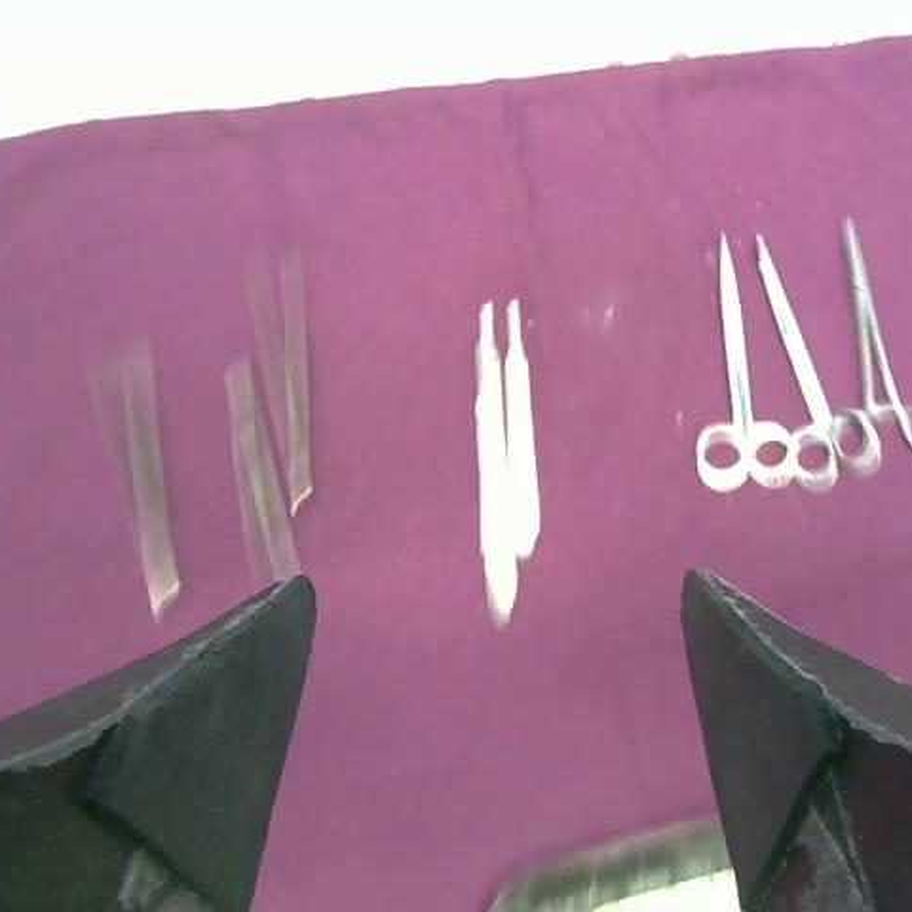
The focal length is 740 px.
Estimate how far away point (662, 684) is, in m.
0.365
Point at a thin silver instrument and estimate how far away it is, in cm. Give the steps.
Position in the image: (745, 436)
Edge pixels: (731, 254), (748, 478)
Size in the image = √((748 - 731)² + (478 - 254)²) = 225 px
Physical size ≈ 12.3 cm
Distance = focal length × physical size / size in the image = 740 × 12.3 / 225 = 40.5 cm
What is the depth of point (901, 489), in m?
0.398
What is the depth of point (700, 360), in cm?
39.4
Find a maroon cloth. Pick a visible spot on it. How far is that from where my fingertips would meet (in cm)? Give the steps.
Where the fingertips would meet: at (499, 584), depth ≈ 14.8 cm
Maroon cloth: at (466, 751), depth ≈ 34.9 cm
Forward = object depth - fingertip depth = 34.9 - 14.8 = 20.1 cm
Right of the fingertips ≈ -2.7 cm
Down from the fingertips ≈ 11.2 cm
Total distance = √(forward² + right² + down²) = √(20.1² + (-2.7)² + 11.2²) = 23.2 cm
